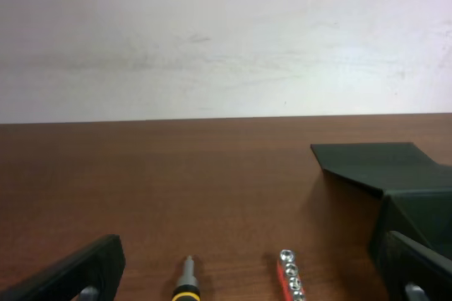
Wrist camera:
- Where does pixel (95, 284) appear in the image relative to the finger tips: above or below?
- below
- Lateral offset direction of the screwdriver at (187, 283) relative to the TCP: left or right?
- left
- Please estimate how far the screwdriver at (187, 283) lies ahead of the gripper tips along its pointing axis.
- 3.9 inches
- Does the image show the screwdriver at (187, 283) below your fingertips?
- yes
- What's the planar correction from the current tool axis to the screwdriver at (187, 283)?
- left 2.4 inches, then down 5.7 inches
